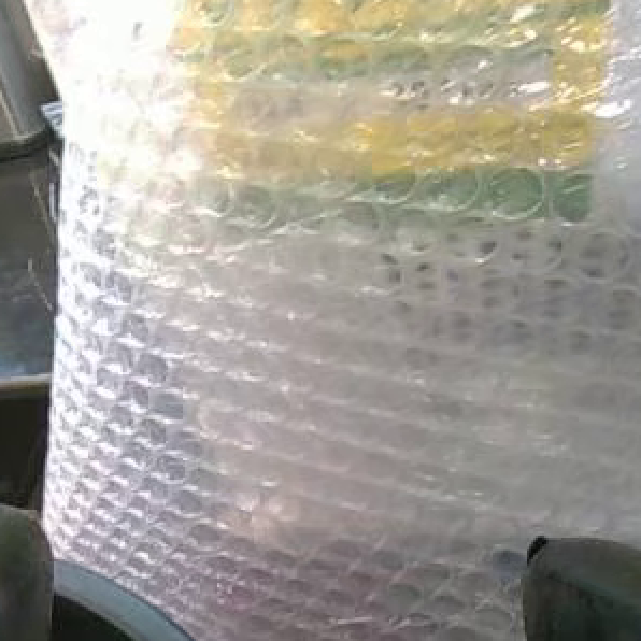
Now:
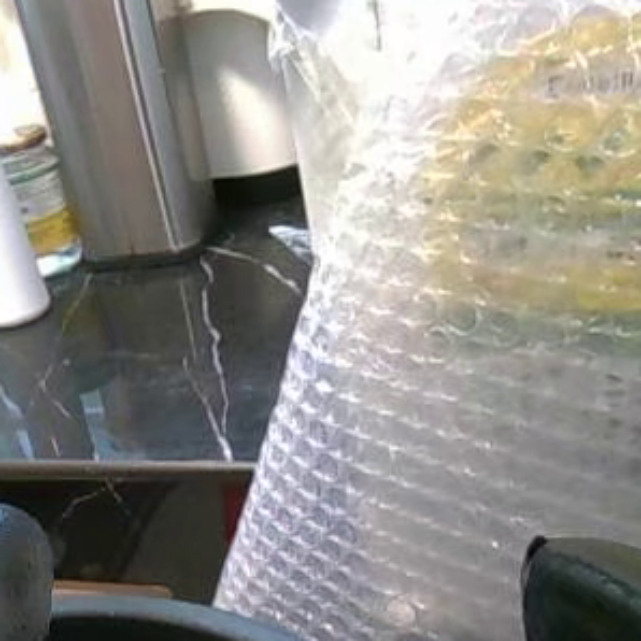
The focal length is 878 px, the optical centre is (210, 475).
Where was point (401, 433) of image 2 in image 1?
[173, 338]
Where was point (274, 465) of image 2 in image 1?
[62, 384]
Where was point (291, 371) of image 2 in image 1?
[61, 274]
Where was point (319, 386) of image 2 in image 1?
[86, 289]
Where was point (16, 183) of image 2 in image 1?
out of view
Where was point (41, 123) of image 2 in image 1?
out of view
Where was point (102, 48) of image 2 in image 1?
out of view
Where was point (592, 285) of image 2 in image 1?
[345, 144]
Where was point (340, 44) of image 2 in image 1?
out of view
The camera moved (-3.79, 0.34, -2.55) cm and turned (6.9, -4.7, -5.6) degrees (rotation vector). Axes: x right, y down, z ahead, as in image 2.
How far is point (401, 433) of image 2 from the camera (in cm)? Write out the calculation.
In image 1: (173, 338)
Lens distortion: small
Without the rotation = (173, 338) rotated by (-6.9, 4.7, 5.6) degrees = (253, 445)
Parallax in x = 253 - 401 = -148 px
Pixels from centre = 253 - 210 = 43 px
Depth = (focal length × move right - pixels from centre × move ahead) / parallax = (878 × (-3.79) - 43 × (-2.55)) / (-148) = (-3327.62 - (-109.65)) / (-148) = -3217.97 / (-148) = 21.7 cm
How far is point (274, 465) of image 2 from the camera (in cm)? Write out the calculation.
In image 1: (62, 384)
Lens distortion: small
Without the rotation = (62, 384) rotated by (-6.9, 4.7, 5.6) degrees = (140, 480)
Parallax in x = 140 - 274 = -134 px
Pixels from centre = 140 - 210 = -70 px
Depth = (focal length × move right - pixels from centre × move ahead) / parallax = (878 × (-3.79) - (-70) × (-2.55)) / (-134) = (-3327.62 - 178.5) / (-134) = -3506.12 / (-134) = 26.2 cm
